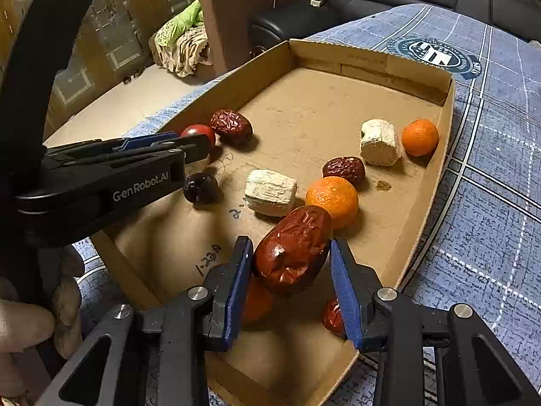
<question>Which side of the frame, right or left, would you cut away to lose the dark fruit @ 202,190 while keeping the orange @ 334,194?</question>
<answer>left</answer>
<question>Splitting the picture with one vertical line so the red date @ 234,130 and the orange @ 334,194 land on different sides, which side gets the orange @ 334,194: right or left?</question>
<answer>right</answer>
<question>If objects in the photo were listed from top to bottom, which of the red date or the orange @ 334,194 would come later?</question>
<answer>the orange</answer>
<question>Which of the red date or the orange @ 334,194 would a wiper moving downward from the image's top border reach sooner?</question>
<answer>the red date</answer>
